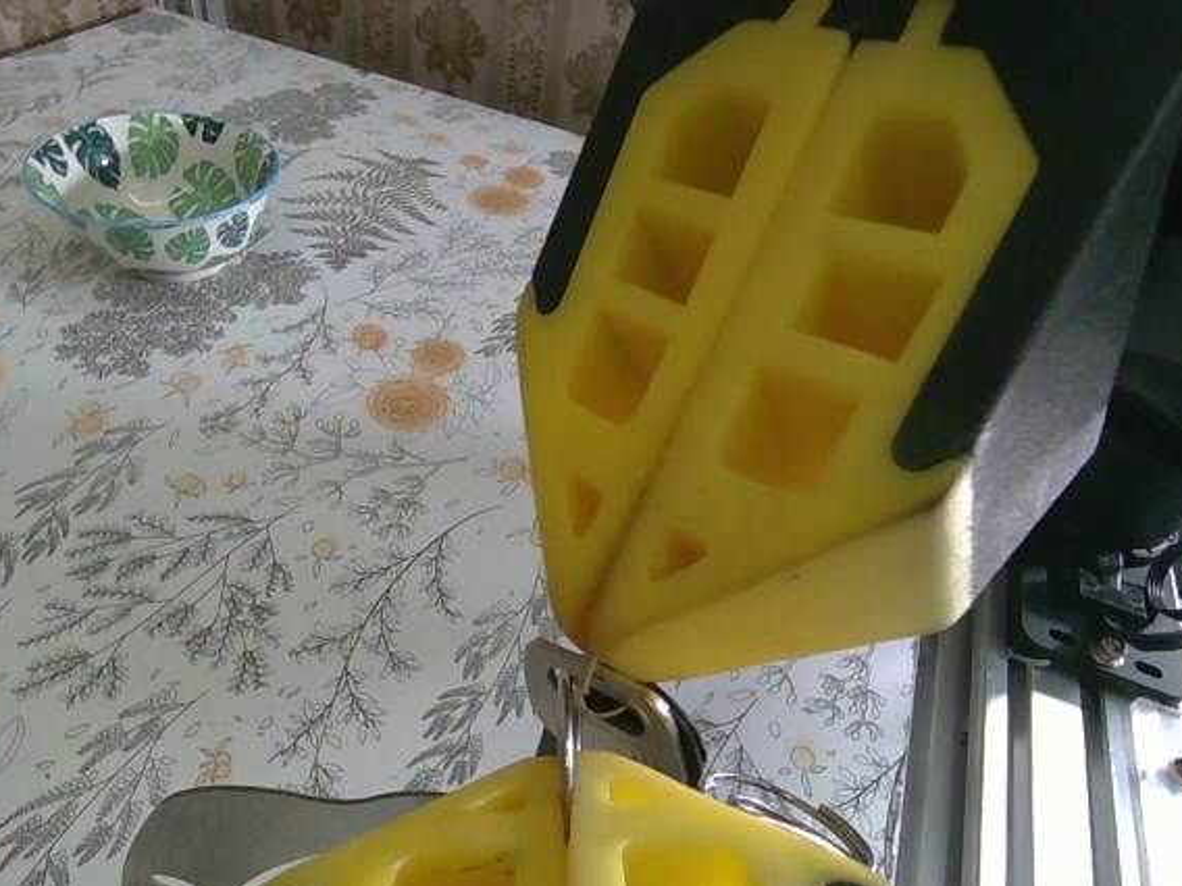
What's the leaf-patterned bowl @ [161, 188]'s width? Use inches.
4.6 inches
